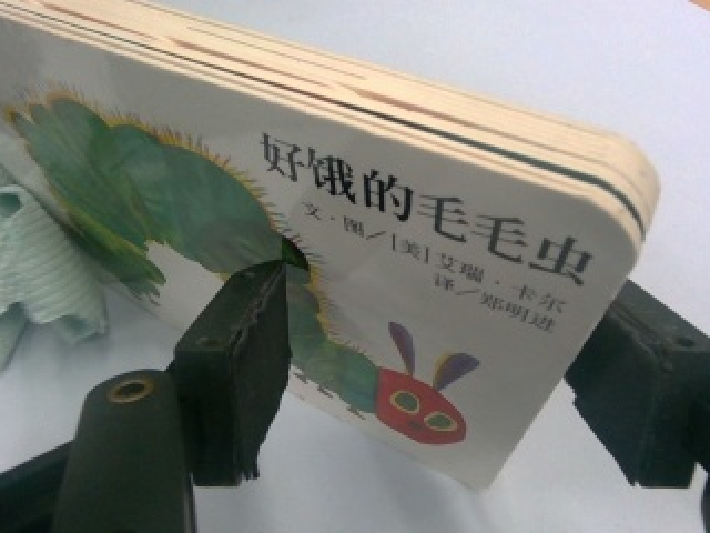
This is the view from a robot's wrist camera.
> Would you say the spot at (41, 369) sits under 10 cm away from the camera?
nope
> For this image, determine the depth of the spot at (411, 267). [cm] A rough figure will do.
It's 7 cm away.
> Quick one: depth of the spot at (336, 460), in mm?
Roughly 160 mm from the viewpoint.
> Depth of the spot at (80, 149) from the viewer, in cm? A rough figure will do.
It's 10 cm away.
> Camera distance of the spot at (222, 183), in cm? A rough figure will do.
Close to 8 cm.
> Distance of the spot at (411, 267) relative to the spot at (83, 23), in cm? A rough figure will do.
6 cm or so.
